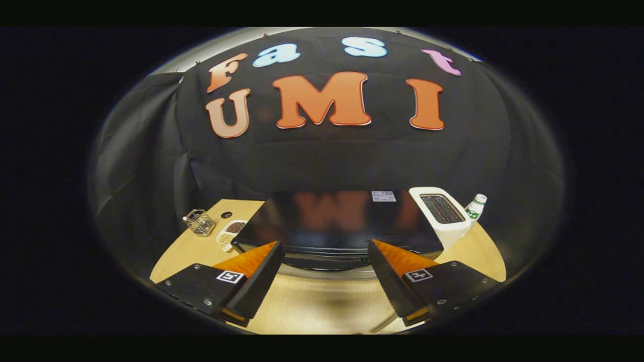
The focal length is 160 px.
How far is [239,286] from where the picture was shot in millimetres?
64

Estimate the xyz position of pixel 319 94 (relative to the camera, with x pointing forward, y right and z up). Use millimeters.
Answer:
(456, -22, 346)

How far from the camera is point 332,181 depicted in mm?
655

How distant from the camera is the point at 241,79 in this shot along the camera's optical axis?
0.426 meters

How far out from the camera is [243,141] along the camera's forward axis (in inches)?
23.38

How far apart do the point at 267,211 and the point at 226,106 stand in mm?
541

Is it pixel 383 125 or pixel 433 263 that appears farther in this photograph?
pixel 383 125

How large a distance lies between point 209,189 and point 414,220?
3.263 ft

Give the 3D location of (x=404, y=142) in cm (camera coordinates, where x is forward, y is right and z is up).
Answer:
(51.7, 27.7, 18.5)

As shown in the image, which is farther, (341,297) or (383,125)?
(383,125)

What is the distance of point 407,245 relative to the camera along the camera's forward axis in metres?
0.221

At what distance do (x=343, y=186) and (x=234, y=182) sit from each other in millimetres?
534

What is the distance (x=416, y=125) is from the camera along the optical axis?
1.554 ft

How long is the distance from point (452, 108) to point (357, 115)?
0.374 metres

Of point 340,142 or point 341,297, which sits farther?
point 340,142

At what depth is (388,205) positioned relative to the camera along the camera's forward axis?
329 mm

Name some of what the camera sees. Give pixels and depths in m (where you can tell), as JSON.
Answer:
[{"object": "white bottle", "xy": [475, 207]}, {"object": "wooden table", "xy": [317, 301], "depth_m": 0.285}, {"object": "small white dish", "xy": [232, 232], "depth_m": 0.519}, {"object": "small wire basket", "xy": [199, 222]}, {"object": "white slot toaster", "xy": [443, 213]}, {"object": "black toaster oven", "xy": [332, 221], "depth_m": 0.299}]

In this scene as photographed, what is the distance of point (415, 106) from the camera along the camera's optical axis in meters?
0.430
